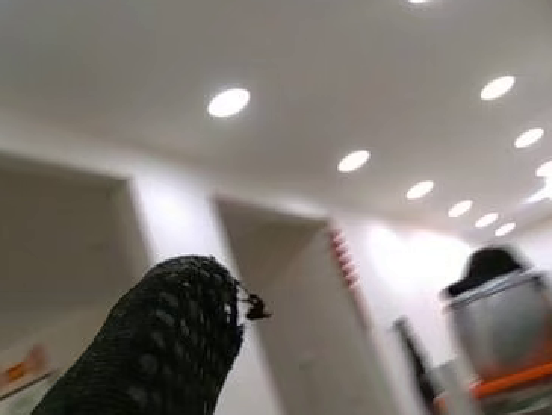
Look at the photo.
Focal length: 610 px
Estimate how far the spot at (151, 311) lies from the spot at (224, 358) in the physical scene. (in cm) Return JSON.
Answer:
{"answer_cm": 1.8}
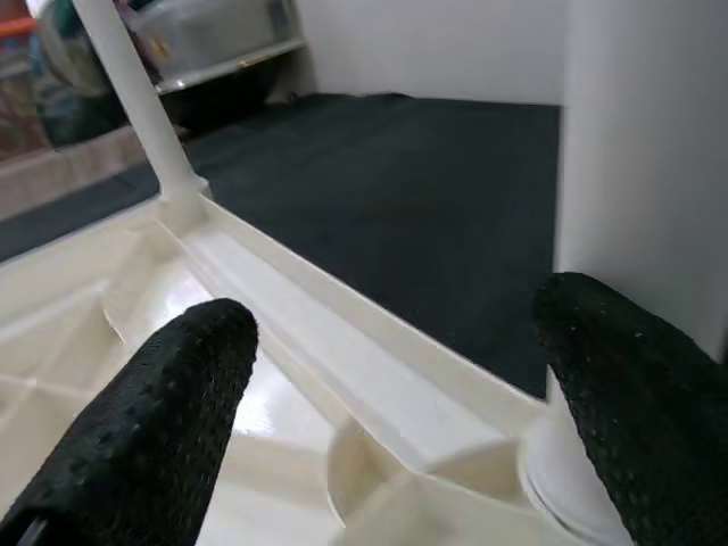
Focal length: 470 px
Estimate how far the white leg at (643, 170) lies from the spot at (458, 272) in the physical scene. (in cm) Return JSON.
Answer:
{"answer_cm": 23.5}
